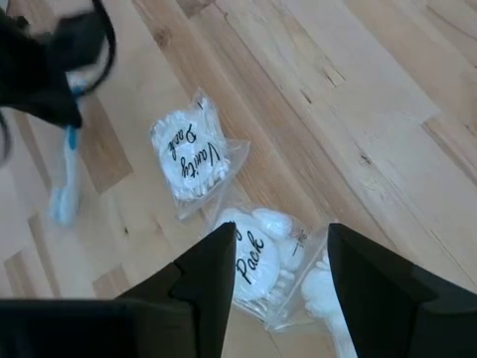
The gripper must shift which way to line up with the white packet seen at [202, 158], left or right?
Left
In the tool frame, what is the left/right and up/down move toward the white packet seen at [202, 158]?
54 millimeters to the left and 24 millimeters down
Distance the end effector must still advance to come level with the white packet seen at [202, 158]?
171 millimeters
